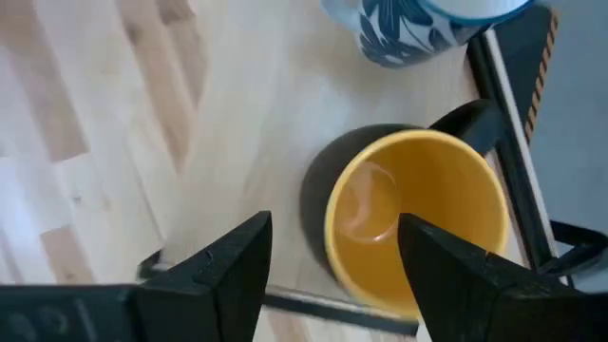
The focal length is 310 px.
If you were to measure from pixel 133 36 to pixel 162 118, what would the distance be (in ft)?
0.33

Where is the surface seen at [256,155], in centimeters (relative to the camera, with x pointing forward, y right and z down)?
(21.5, -3.3, -1.3)

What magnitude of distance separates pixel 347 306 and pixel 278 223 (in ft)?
0.24

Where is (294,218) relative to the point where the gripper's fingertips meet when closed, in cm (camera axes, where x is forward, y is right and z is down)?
(10.4, -1.7, 1.2)

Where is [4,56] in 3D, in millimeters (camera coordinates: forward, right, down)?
(358, -351, -138)

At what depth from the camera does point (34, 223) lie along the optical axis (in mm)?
345

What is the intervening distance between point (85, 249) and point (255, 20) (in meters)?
0.32

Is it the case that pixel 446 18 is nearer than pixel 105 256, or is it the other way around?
pixel 446 18

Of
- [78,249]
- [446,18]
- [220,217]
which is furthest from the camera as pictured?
[78,249]

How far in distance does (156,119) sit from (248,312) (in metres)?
0.33

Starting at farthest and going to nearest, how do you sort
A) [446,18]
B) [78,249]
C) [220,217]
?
[78,249]
[220,217]
[446,18]

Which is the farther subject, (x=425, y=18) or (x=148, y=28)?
(x=148, y=28)

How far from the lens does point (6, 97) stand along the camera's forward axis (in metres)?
0.36

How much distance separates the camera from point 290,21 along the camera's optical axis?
21.9 cm

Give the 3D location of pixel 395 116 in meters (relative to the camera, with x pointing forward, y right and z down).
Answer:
(0.220, 0.065, -0.042)

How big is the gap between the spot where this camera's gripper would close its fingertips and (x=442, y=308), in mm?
43

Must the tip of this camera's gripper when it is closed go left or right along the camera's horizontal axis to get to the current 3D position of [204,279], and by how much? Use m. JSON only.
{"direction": "left", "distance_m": 0.031}

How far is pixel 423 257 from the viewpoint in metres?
0.09

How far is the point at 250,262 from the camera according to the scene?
7.9cm

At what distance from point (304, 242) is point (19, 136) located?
0.37m

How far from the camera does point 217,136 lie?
21.6 cm

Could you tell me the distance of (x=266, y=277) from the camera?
0.10m

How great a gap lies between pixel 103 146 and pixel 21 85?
12.1cm

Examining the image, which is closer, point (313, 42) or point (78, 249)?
point (313, 42)

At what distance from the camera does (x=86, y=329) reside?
0.04 metres

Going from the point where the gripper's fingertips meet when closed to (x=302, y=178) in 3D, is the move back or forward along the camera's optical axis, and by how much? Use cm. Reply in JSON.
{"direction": "forward", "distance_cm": 10.6}

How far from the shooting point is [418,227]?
0.290ft
